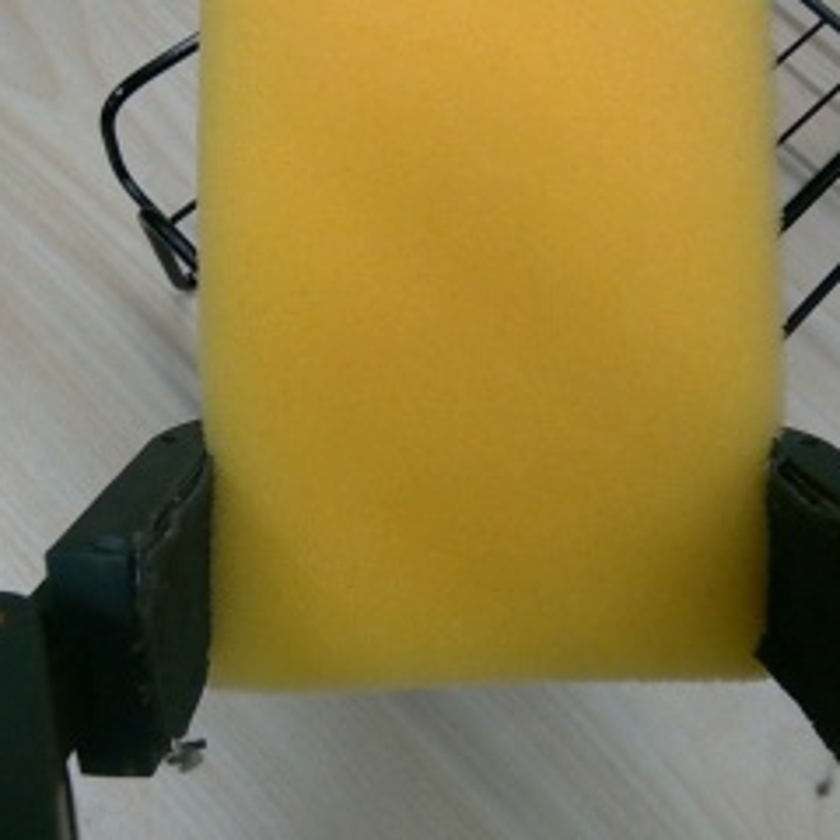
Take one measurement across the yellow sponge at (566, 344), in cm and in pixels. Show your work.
Actual size ~ 6.7 cm
Edge pixels: (204, 344), (778, 344)
Apparent size = 778 - 204 = 574 px
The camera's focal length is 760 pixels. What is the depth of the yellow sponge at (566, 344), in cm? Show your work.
Distance from the camera = focal length * actual size / apparent size = 760 * 6.7 / 574 = 8.9 cm
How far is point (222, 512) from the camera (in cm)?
9.0
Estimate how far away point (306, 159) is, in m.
0.088
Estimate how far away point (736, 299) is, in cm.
8.8
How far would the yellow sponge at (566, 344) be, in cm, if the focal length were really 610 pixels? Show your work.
Distance from the camera = focal length * actual size / apparent size = 610 * 6.7 / 574 = 7.1 cm
